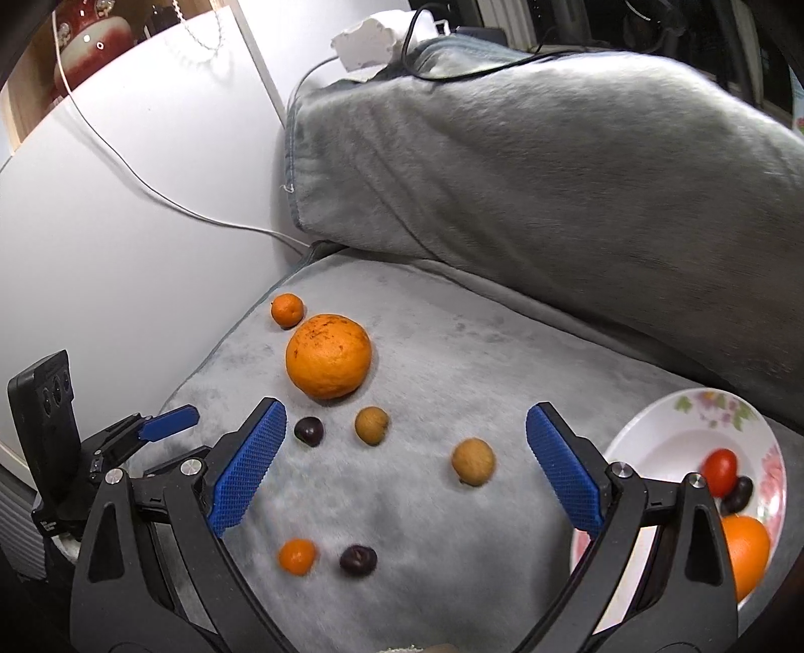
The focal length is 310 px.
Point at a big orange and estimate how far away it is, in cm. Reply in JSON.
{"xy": [328, 355], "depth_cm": 22.2}
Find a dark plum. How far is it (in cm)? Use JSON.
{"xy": [308, 431], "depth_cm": 21.9}
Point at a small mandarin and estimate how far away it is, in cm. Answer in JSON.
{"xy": [288, 310], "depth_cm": 31.6}
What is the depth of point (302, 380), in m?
0.22
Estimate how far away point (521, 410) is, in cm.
19.6
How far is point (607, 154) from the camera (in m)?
0.12
